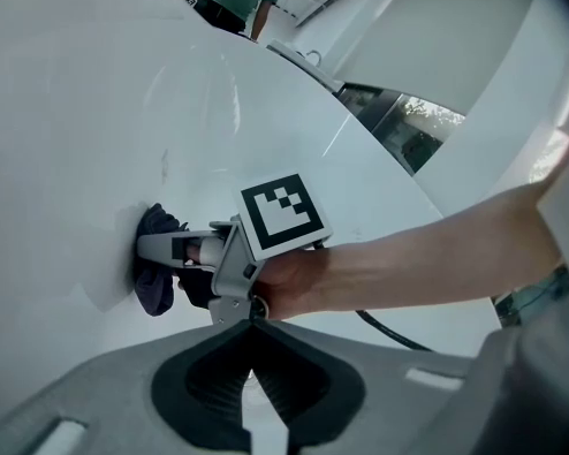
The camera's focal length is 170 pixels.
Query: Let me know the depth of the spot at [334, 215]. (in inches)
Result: About 23.1 in
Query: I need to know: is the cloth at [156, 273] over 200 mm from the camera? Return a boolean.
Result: False
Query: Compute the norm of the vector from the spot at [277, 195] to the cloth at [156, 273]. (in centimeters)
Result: About 14.2 cm
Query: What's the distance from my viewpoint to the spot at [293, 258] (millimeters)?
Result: About 147 mm
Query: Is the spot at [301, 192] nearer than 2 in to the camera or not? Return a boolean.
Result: False
